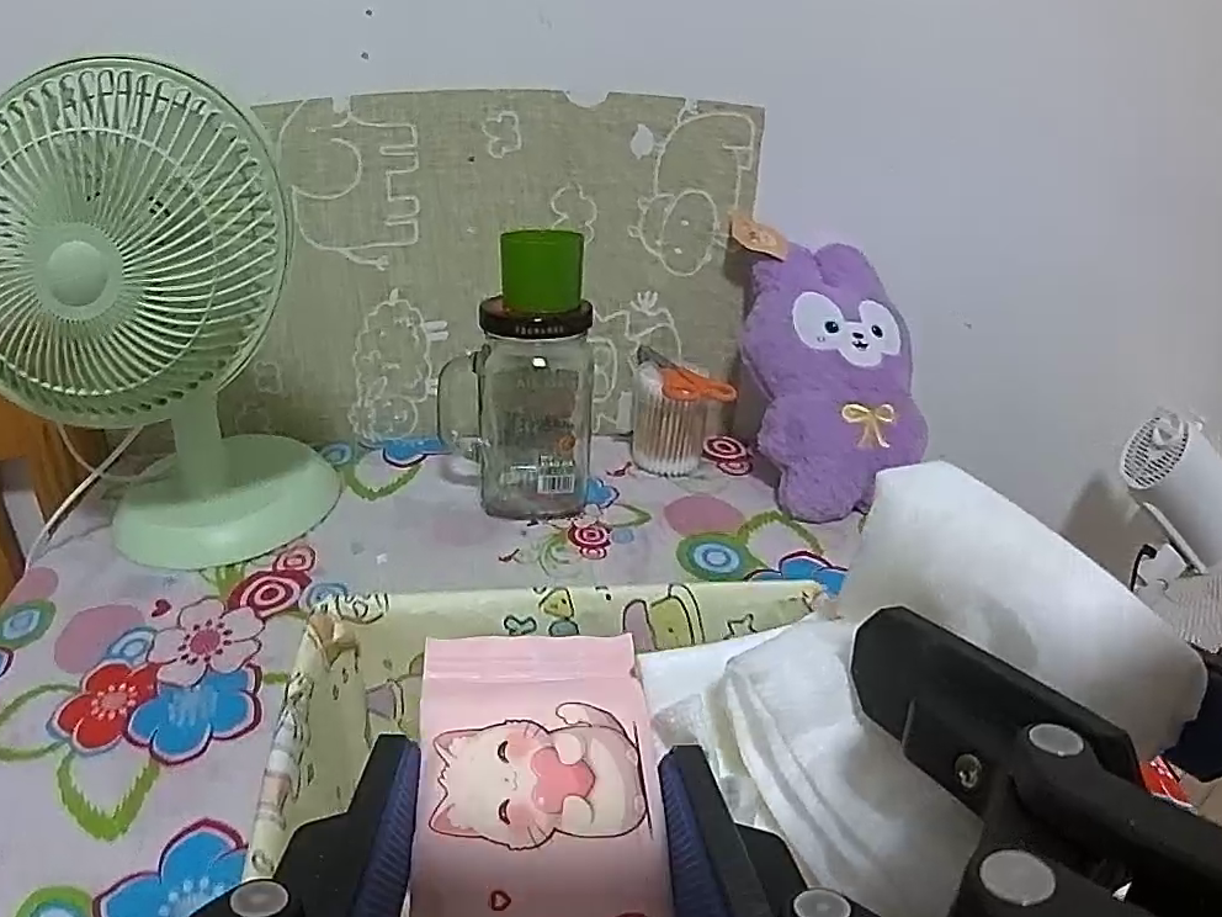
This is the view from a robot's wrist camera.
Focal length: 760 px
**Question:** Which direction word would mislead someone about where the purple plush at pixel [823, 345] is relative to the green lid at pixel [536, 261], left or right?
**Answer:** left

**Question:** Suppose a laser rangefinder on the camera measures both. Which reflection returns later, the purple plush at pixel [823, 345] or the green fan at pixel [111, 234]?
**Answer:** the purple plush

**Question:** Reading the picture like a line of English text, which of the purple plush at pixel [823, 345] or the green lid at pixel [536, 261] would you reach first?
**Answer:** the green lid

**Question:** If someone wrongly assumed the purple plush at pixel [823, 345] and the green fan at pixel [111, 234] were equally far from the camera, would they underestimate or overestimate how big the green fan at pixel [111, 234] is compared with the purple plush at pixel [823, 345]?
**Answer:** overestimate

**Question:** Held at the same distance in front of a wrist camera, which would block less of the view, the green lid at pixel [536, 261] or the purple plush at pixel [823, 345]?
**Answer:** the green lid

